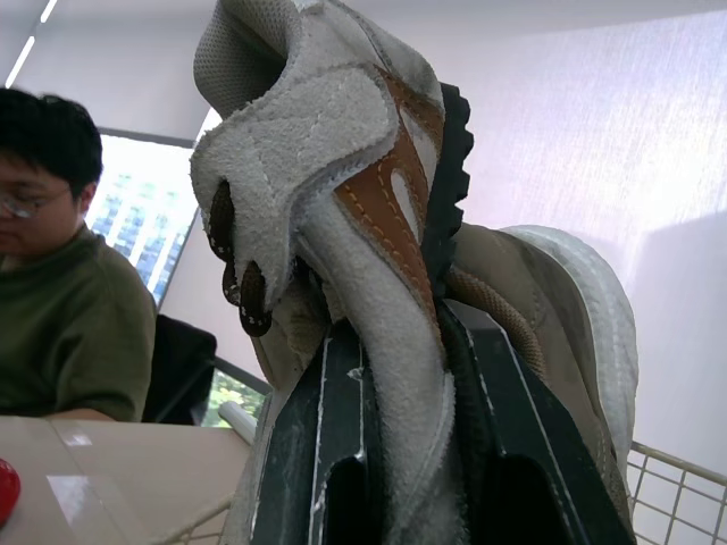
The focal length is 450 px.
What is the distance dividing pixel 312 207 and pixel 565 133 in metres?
1.019

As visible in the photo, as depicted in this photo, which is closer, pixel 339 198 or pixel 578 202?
pixel 339 198

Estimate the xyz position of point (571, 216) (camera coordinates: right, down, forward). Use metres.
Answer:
(0.419, -0.114, 0.882)

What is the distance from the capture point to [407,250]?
0.071 meters

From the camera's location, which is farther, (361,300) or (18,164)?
(18,164)

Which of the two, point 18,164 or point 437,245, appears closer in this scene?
point 437,245

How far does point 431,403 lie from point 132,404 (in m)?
0.789

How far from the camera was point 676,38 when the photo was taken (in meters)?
0.893

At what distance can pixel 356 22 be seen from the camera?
0.092m

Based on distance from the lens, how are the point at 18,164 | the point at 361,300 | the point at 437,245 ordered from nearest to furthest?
1. the point at 361,300
2. the point at 437,245
3. the point at 18,164

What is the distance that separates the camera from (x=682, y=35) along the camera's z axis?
0.889 meters

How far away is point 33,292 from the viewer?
0.785 metres

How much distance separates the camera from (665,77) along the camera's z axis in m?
0.879

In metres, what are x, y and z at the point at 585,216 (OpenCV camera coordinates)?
(0.441, -0.113, 0.871)

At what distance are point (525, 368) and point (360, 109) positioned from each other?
0.161ft

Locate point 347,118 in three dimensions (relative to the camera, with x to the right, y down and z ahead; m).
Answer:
(-0.003, -0.025, 0.073)

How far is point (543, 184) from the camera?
926 mm

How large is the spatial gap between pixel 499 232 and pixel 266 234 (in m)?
0.087

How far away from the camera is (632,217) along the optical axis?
83.2cm

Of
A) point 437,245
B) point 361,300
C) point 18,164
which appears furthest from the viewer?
point 18,164

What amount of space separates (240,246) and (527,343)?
7.3cm

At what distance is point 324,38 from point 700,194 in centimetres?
94.6

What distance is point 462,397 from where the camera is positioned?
0.062 m
